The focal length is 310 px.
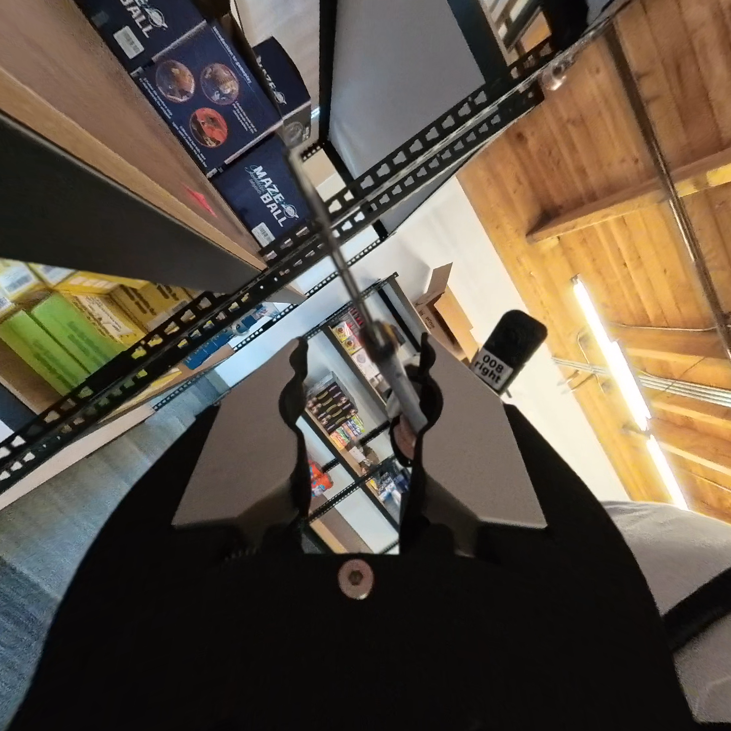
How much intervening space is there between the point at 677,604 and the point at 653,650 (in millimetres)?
260

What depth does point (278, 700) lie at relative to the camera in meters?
0.039

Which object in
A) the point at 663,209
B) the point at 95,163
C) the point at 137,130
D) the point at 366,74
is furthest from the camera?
the point at 663,209

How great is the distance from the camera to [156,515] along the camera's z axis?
0.063 metres

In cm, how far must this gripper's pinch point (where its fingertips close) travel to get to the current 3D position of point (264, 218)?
57.6

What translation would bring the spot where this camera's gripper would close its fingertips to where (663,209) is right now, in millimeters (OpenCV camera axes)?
(2005, -1038, 1913)

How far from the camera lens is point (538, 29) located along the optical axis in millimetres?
1770

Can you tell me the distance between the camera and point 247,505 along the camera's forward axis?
65 mm

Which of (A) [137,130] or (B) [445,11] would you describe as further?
(B) [445,11]

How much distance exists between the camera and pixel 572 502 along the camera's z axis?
2.57 inches

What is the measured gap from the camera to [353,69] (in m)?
1.022

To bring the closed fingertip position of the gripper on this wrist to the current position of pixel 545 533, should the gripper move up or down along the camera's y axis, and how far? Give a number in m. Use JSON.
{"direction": "down", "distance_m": 0.047}

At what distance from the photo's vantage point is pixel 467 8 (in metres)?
0.553

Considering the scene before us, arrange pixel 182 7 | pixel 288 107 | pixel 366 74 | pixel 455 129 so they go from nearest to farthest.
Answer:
pixel 455 129 < pixel 182 7 < pixel 288 107 < pixel 366 74

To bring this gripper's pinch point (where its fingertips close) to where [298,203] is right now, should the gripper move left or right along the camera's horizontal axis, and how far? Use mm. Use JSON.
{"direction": "left", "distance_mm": 134}

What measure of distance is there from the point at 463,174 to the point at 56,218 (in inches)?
128.18

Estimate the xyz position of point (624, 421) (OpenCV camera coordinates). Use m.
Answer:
(2.894, 0.627, 3.425)

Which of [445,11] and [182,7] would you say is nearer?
[182,7]

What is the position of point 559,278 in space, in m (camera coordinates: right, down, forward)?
(1.905, -0.852, 3.017)

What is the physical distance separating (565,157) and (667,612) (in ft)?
10.426

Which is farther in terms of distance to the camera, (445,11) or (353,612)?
(445,11)

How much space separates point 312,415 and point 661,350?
280.0 centimetres

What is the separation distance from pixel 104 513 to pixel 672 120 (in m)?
3.506

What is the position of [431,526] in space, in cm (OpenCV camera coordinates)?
(1.3, 3.3, 6.2)

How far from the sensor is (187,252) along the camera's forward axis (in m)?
0.221

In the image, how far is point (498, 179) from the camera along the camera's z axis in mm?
2776

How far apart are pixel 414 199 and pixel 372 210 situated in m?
0.687
